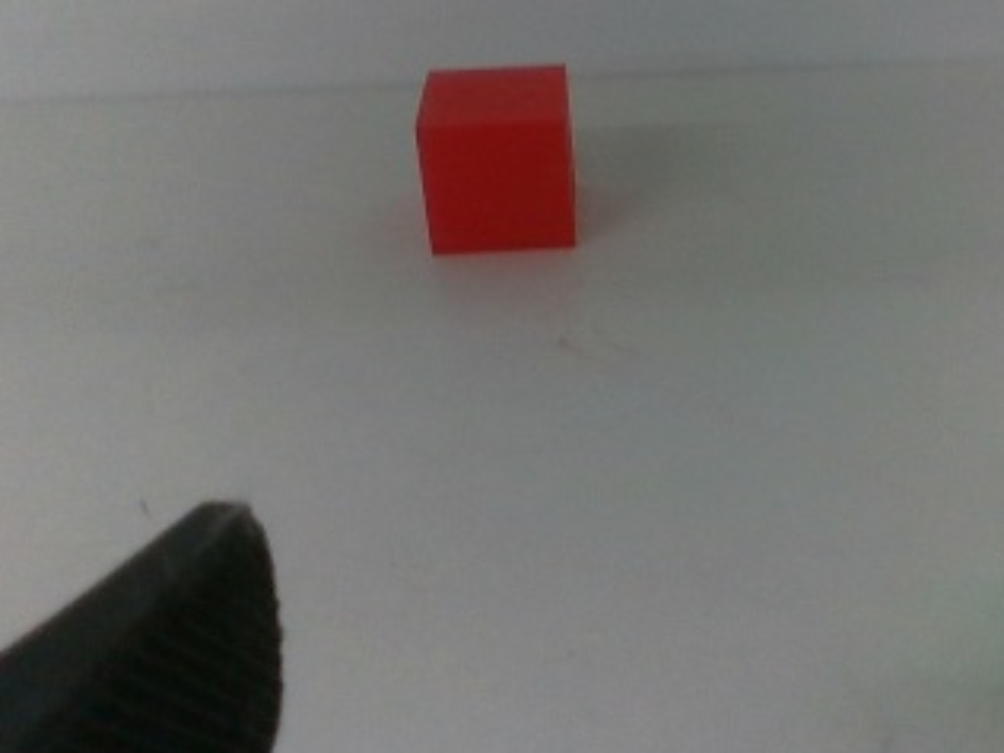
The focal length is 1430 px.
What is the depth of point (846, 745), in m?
0.308
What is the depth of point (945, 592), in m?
0.347
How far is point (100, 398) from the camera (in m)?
0.441
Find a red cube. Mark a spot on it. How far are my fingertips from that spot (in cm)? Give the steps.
Where the fingertips would meet: pixel (706, 610), depth ≈ 11.9 cm
Red cube: pixel (494, 109), depth ≈ 49.7 cm
Forward = object depth − fingertip depth = 49.7 − 11.9 = 37.8 cm
Right of the fingertips ≈ -5.0 cm
Down from the fingertips ≈ -7.1 cm
Distance = √(forward² + right² + down²) = √(37.8² + (-5.0)² + (-7.1)²) = 38.8 cm
